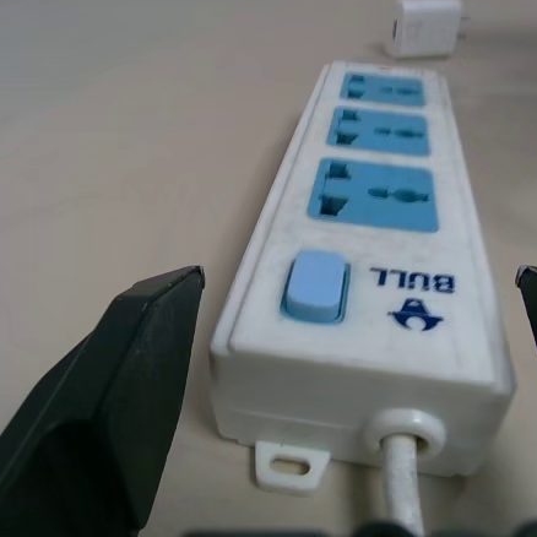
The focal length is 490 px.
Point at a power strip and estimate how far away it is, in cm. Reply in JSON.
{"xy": [358, 335], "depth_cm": 9.2}
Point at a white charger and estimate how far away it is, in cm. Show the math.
Pixel: (427, 22)
Edges: (392, 26), (459, 26)
Apparent size = 459 - 392 = 67 px
Real size ≈ 4.4 cm
Depth = focal length · real size / apparent size = 490 · 4.4 / 67 = 32.2 cm
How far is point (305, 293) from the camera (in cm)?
9.4
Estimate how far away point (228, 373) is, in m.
0.094
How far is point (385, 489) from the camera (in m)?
0.089
